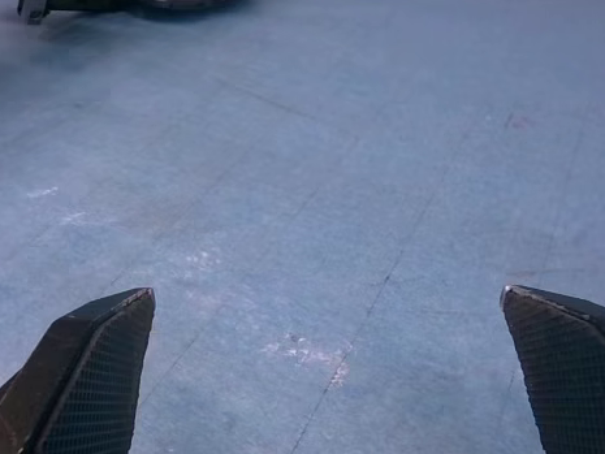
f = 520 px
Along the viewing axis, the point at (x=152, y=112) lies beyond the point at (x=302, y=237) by 5.8 centimetres.
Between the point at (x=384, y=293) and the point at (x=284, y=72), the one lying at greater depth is the point at (x=284, y=72).
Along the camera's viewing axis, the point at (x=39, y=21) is 31.2 centimetres out.
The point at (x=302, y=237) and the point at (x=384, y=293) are 3.7 centimetres apart.
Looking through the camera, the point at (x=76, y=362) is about 6.8 centimetres away.
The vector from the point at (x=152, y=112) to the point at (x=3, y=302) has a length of 11.9 centimetres.
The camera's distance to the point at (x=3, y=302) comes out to 14.9 centimetres.
